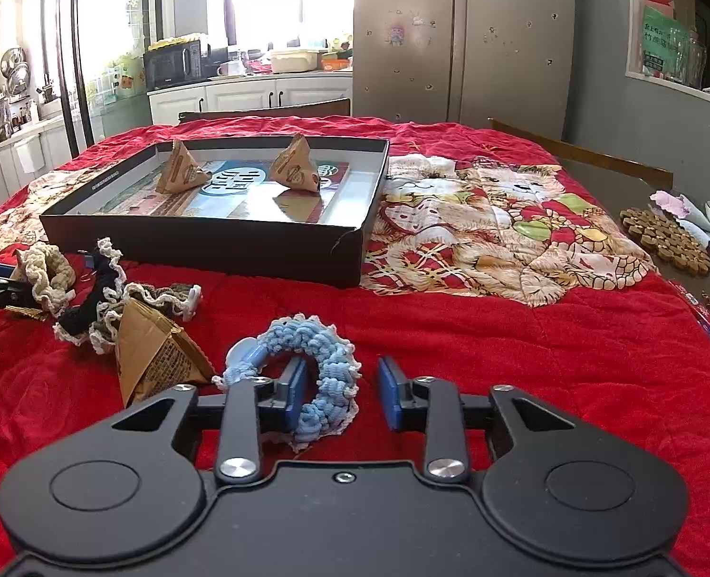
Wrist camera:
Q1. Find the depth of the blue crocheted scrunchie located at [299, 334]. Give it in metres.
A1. About 0.147 metres

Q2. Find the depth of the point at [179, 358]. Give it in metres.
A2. About 0.146 metres

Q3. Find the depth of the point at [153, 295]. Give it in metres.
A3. About 0.152 metres

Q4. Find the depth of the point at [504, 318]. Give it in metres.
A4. About 0.202 metres

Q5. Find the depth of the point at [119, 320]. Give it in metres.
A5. About 0.140 metres

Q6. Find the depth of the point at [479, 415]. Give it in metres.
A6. About 0.087 metres

